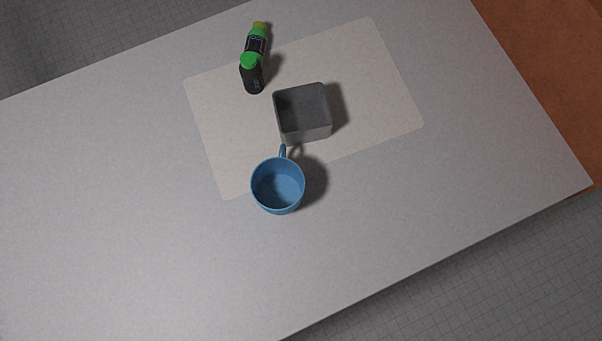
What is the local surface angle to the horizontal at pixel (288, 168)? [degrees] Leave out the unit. 86
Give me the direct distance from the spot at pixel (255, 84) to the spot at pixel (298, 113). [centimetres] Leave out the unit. 10.4
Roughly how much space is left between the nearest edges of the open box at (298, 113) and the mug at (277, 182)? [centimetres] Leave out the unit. 1.3
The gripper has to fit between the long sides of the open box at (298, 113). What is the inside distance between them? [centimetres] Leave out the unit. 8.4
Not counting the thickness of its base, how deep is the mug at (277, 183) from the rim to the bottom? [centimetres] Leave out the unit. 8.4
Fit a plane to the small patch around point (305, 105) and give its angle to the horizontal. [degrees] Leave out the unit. 1
